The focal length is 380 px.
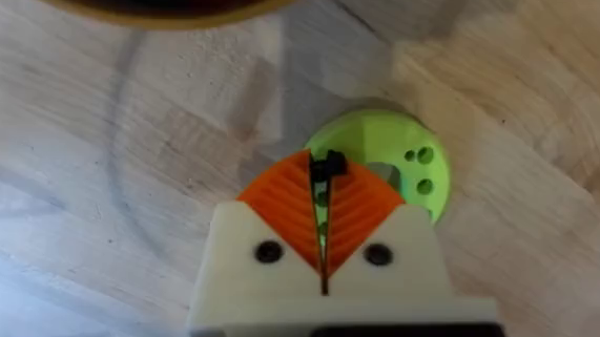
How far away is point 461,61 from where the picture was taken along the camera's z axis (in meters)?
0.21

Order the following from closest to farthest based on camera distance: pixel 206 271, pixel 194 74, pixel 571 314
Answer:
pixel 206 271, pixel 194 74, pixel 571 314

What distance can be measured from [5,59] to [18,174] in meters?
0.06

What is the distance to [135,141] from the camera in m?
0.22

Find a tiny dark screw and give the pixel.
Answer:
(332, 166)

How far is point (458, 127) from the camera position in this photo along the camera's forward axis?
22.2 centimetres

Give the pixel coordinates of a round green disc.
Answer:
[399, 161]

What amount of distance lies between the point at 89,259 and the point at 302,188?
150mm

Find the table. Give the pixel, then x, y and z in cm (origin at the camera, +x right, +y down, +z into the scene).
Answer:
(101, 187), at (-11.3, 1.1, 22.4)

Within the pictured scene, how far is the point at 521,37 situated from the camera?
20.7cm

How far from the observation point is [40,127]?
21.1 cm

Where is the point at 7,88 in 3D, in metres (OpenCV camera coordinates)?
(-0.151, -0.041, 0.204)

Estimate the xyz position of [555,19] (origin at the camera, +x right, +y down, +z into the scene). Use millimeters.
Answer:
(141, -83, 205)

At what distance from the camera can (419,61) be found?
209 mm

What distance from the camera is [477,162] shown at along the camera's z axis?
23.0cm

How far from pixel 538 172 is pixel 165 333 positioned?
0.26 metres

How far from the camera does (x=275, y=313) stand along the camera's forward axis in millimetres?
111

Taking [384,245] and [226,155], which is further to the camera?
[226,155]

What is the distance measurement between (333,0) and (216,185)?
0.397ft

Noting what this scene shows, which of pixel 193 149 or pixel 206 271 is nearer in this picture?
pixel 206 271
